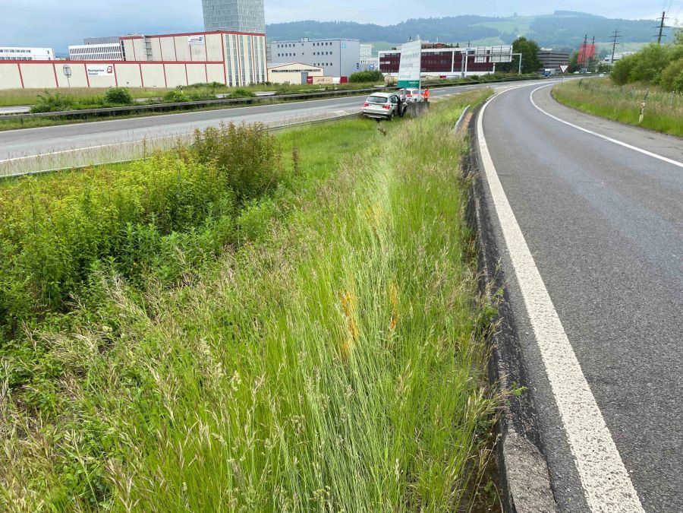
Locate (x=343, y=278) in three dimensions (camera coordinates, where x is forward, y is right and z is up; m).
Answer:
(3.42, 0.01, -0.16)

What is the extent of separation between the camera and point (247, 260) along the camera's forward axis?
5.00m

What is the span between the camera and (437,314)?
301cm

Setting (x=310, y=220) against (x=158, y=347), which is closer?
(x=158, y=347)

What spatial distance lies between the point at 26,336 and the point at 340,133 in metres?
15.3

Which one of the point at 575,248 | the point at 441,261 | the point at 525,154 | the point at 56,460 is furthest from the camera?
the point at 525,154

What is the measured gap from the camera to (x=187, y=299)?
4.17m

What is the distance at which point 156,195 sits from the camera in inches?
251

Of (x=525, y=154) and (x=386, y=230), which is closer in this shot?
(x=386, y=230)

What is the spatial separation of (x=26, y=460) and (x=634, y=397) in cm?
302

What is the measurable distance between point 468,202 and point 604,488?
489cm

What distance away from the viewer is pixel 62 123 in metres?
20.5

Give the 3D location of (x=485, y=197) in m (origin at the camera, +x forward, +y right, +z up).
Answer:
(7.17, 2.24, 0.91)

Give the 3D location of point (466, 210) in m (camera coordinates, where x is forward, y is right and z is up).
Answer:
(6.15, 1.67, 0.62)

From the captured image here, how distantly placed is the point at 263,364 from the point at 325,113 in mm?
22493

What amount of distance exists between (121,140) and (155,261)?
478 inches

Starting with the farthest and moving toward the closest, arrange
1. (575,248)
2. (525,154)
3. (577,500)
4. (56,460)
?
(525,154) → (575,248) → (56,460) → (577,500)

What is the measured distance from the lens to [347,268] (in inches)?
136

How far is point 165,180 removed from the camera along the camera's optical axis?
6621 mm

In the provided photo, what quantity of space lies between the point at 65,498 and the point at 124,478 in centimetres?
69

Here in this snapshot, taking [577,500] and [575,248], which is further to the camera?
[575,248]

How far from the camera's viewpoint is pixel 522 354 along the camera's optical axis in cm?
301

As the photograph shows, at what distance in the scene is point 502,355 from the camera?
2.79 meters
